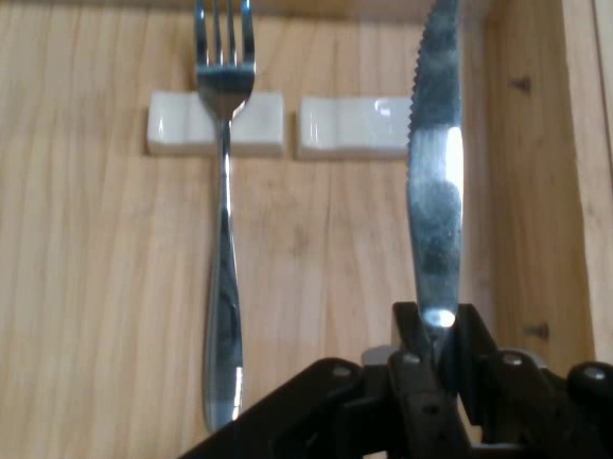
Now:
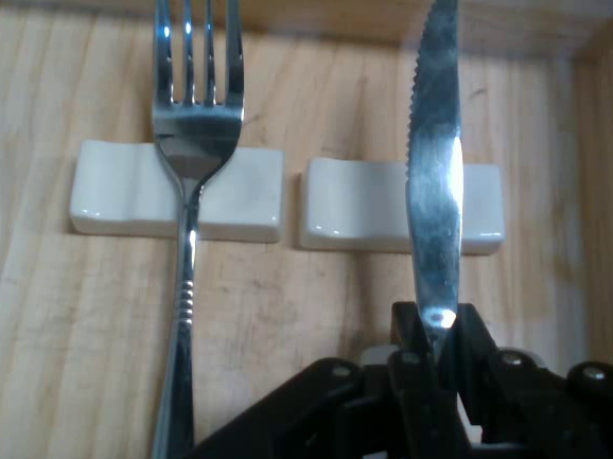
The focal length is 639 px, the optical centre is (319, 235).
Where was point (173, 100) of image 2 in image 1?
[208, 61]
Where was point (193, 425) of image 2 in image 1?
[235, 268]
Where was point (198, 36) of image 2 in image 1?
[223, 17]
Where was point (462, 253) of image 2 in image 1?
[407, 158]
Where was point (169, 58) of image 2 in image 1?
[204, 35]
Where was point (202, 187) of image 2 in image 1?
[231, 119]
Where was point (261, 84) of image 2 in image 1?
[265, 51]
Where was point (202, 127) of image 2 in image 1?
[228, 80]
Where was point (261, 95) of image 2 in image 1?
[266, 59]
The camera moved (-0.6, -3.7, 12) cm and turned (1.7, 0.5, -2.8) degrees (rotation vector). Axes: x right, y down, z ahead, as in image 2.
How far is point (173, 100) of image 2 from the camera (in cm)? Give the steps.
Match in image 1: (208, 61)
Lens distortion: small
Without the rotation = (208, 61) rotated by (-1.7, -0.5, 2.8) degrees = (211, 76)
Shift in x = 211 − 173 = 38 px
Pixels from centre = 211 − 319 = -108 px
Depth = (focal length × move right − pixels from centre × move ahead) / shift = (639 × (-0.6) − (-108) × 12) / 38 = (-383.4 − (-1296)) / 38 = 912.6 / 38 = 24.0 cm
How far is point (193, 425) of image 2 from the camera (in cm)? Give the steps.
Match in image 1: (235, 268)
Lens distortion: small
Without the rotation = (235, 268) rotated by (-1.7, -0.5, 2.8) degrees = (227, 283)
Shift in y = 283 − 425 = -142 px
Pixels from centre = 283 − 235 = 48 px
Depth = (focal length × move down − pixels from centre × move ahead) / shift = (639 × (-3.7) − 48 × 12) / (-142) = (-2364.3 − 576) / (-142) = -2940.3 / (-142) = 20.7 cm
